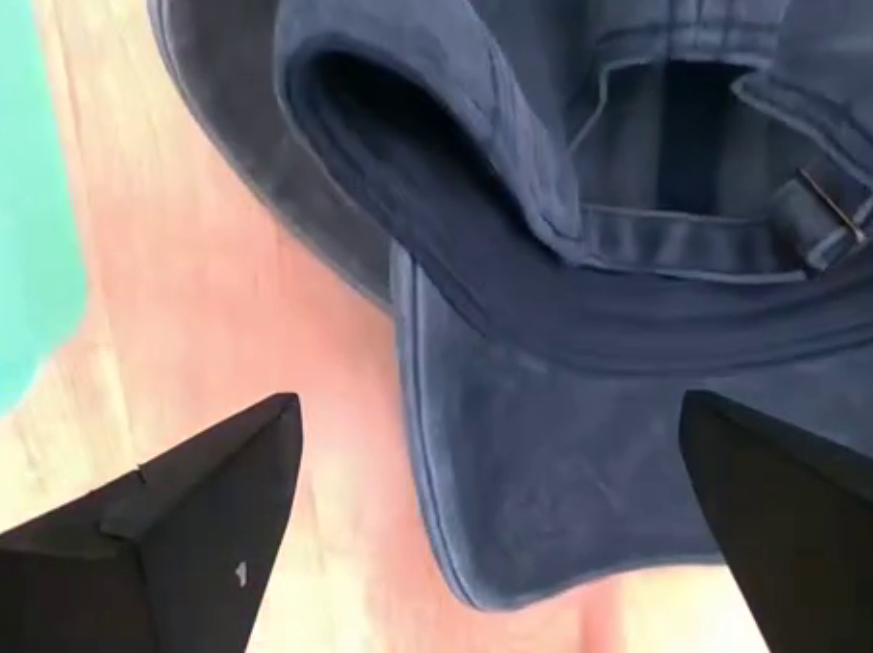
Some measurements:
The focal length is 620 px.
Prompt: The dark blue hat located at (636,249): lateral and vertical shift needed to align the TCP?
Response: 42 mm to the right; 16 mm up

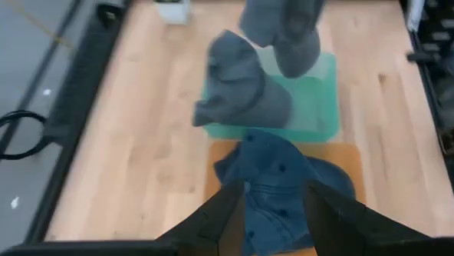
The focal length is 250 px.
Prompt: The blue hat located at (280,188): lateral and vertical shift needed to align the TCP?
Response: 35 mm to the right; 125 mm down

